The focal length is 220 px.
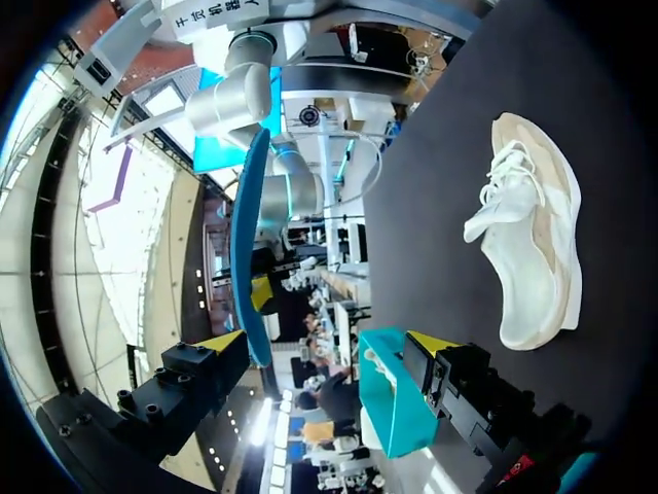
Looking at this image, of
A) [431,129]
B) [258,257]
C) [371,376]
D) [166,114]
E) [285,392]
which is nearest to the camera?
[258,257]

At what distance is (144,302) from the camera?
3986mm

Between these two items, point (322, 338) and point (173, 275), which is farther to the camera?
point (173, 275)

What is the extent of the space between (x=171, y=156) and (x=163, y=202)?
47.01 inches

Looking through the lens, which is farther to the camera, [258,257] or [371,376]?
[371,376]

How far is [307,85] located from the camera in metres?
1.493

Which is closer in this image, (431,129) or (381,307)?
(431,129)

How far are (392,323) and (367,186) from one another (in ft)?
1.951

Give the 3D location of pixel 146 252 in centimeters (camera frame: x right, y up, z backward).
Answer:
(-443.4, -0.7, -399.8)

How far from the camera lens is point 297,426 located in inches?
192.22

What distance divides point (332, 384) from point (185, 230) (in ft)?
18.452

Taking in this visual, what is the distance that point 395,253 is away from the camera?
2.381ft

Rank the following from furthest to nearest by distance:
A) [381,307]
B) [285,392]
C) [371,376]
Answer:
[285,392], [381,307], [371,376]

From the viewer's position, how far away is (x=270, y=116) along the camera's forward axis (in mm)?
1246

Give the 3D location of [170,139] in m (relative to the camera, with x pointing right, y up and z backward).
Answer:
(-3.563, 2.568, -3.494)

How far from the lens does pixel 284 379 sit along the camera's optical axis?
5.926 meters

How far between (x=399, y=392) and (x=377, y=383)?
0.415m

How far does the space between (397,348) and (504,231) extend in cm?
47.2

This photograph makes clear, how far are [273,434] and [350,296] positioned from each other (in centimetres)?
601.5

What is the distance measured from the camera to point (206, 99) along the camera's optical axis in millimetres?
304

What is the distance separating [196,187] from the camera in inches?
217.58

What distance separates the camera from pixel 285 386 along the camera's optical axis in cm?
586.7

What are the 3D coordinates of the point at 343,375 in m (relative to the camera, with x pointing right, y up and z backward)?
(0.160, -1.142, -1.795)
